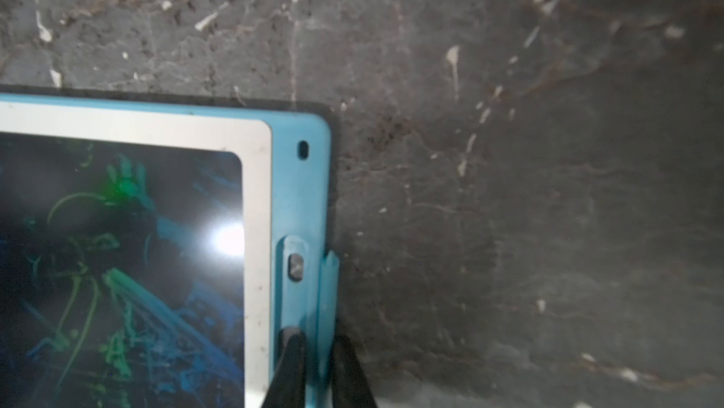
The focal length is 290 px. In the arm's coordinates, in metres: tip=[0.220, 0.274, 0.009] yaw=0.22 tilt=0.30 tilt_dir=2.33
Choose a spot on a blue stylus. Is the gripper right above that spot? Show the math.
Blue stylus: at (326, 295)
Going straight down, the gripper lands at: (328, 348)
Error right in the image: about 0.000 m
Error up in the image: about 0.019 m
Image right, in the arm's axes = (cos(yaw), sin(yaw)) = (cos(0.22), sin(0.22)) = (0.976, 0.218)
Image up, in the arm's axes = (-sin(yaw), cos(yaw)) = (-0.218, 0.976)
Move = error right * image right + error up * image up = 0.000 * (0.976, 0.218) + 0.019 * (-0.218, 0.976) = (-0.004, 0.019) m
Goal = tip + move = (0.220, 0.274) + (-0.004, 0.019) = (0.216, 0.293) m
Length of the move = sqrt((-0.004)^2 + 0.019^2) = 0.019 m
Lined up (within 0.02 m)? 0.019 < 0.02, so yes
